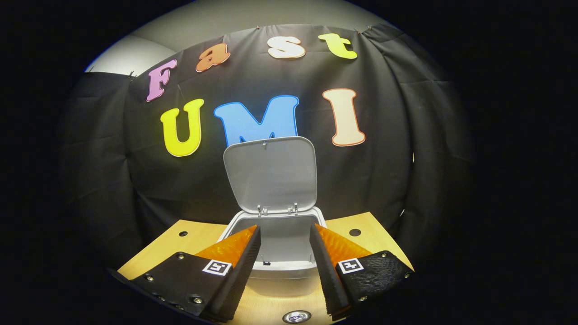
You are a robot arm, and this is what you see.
Prompt: Confirm or deny: the lid is wider than 0.07m. Reply YES or NO.
Response: YES.

